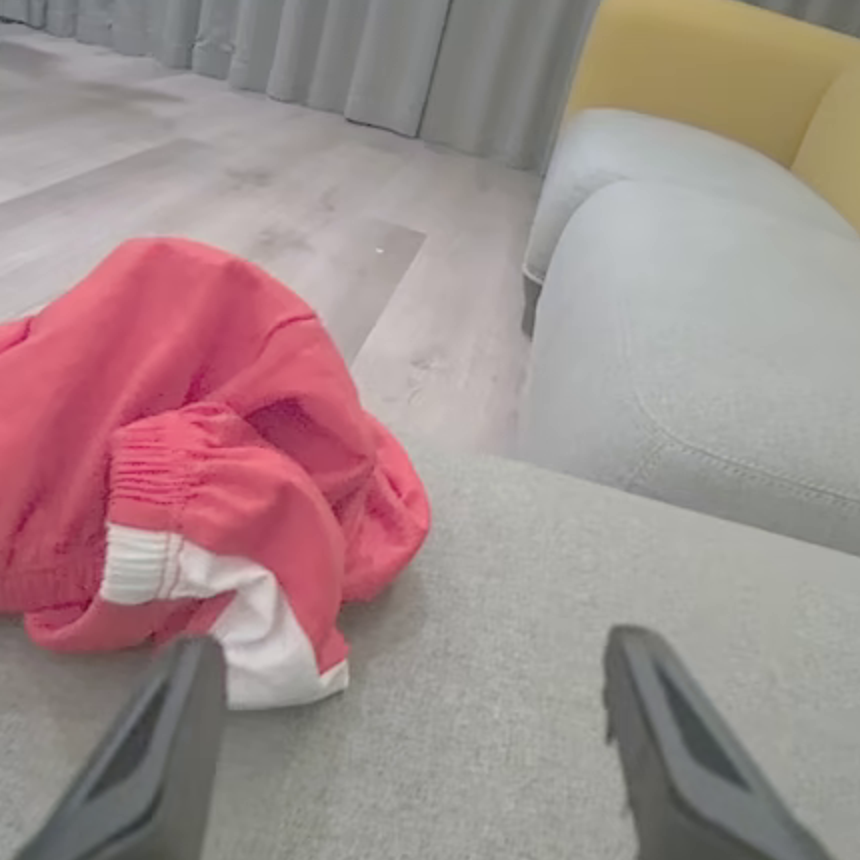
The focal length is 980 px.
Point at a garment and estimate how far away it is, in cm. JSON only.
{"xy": [129, 477], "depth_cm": 22.0}
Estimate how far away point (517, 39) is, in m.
3.444
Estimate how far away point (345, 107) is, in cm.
361.7
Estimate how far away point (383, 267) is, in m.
2.064
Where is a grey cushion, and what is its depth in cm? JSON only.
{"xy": [769, 387], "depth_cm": 73.6}
